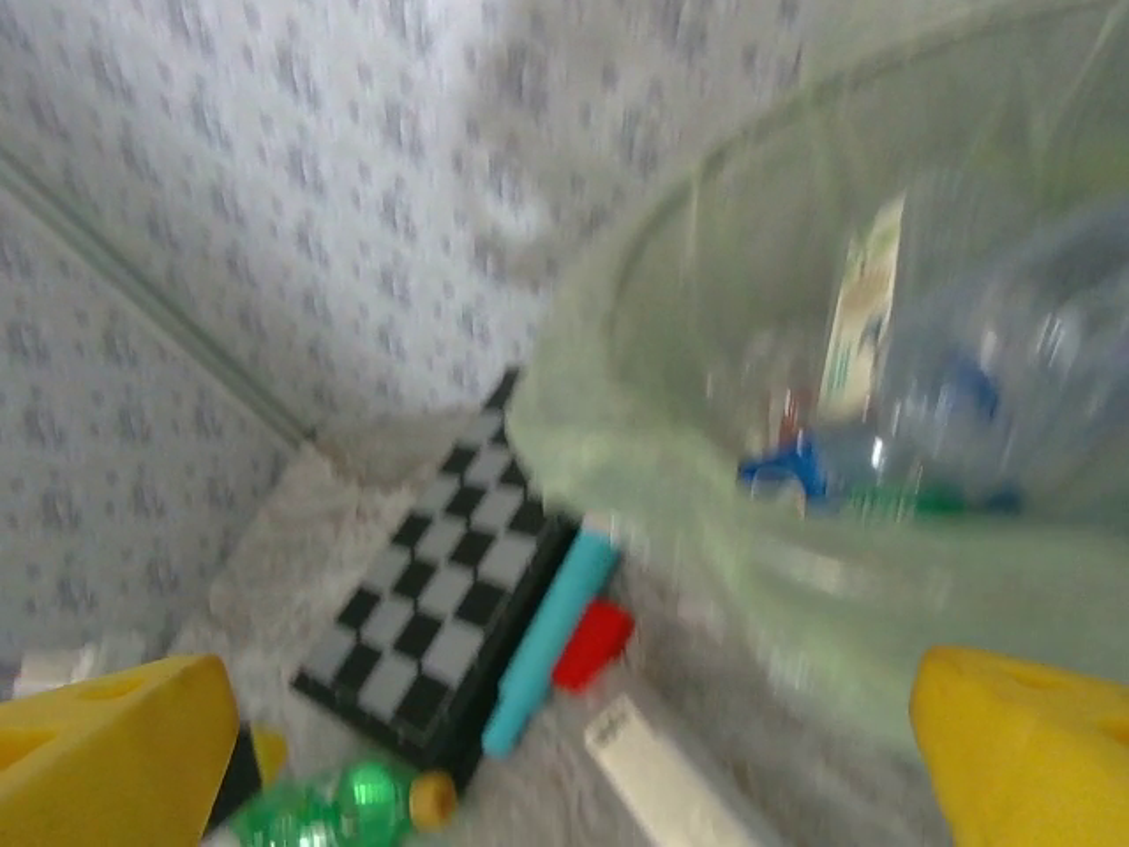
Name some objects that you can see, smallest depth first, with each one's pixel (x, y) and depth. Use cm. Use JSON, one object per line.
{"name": "blue plastic object", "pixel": [800, 461], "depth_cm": 26.0}
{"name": "red plastic object", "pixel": [798, 401], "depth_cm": 26.8}
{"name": "clear plastic bottle", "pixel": [676, 793], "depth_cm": 34.8}
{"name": "green plastic bottle", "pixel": [367, 803], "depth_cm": 43.0}
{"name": "red plastic object", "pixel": [604, 630], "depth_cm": 47.5}
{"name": "blue plastic object", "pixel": [591, 558], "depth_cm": 50.7}
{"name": "black and white chessboard", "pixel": [415, 660], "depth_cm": 50.7}

